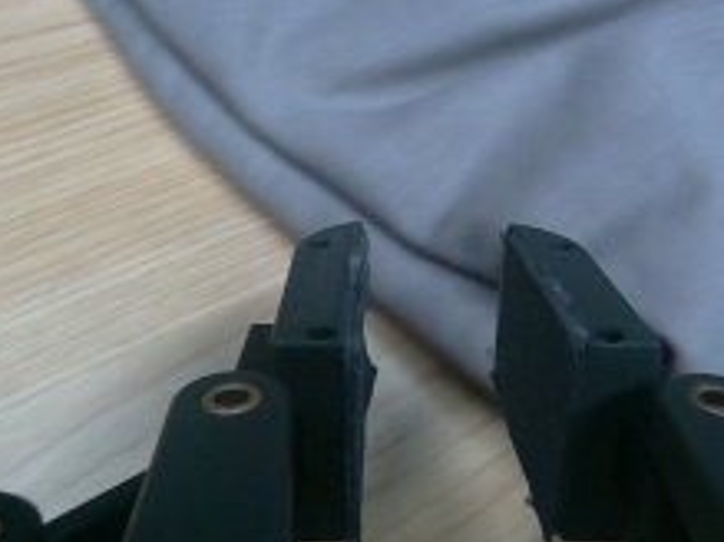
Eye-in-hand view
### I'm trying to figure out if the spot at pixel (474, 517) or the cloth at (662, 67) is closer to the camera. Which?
The spot at pixel (474, 517).

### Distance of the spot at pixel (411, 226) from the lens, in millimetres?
131 millimetres.

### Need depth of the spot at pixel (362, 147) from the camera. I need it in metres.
0.145 metres.

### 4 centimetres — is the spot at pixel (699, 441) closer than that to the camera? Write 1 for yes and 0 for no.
0

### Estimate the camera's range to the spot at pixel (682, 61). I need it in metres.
0.166 metres.

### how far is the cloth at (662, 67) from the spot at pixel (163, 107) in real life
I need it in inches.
4.4 inches.

